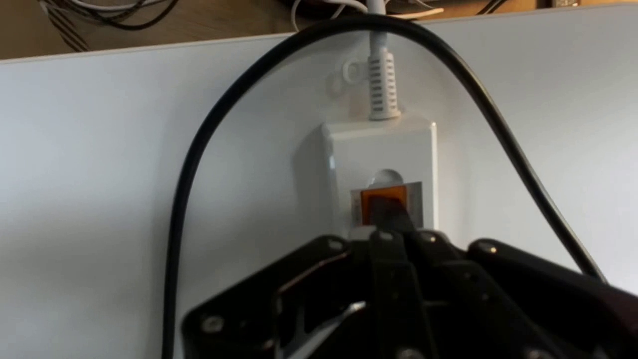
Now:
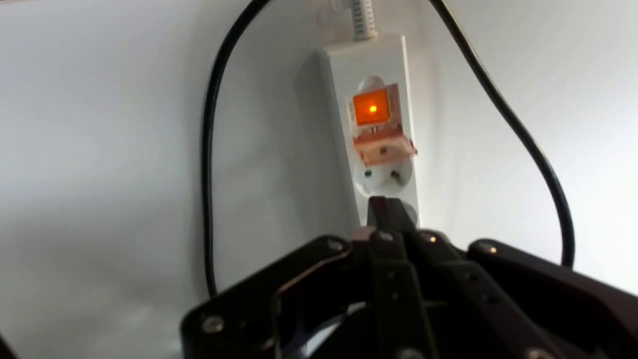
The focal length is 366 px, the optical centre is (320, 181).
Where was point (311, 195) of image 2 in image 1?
hidden
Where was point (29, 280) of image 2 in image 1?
out of view
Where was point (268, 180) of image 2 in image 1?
hidden
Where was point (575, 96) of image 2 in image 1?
out of view
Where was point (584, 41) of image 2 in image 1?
out of view
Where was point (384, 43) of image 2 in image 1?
[407, 129]
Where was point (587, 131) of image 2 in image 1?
out of view
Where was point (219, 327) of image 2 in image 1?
on the gripper
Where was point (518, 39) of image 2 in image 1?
[582, 130]
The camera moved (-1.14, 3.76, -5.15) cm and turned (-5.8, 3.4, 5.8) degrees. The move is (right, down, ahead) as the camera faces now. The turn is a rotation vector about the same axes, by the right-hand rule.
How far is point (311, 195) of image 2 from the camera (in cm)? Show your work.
In image 1: hidden, so can't triangulate
Depth ≈ 28.6 cm
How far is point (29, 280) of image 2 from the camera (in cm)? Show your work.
In image 1: out of view, so can't triangulate
Depth ≈ 28.6 cm
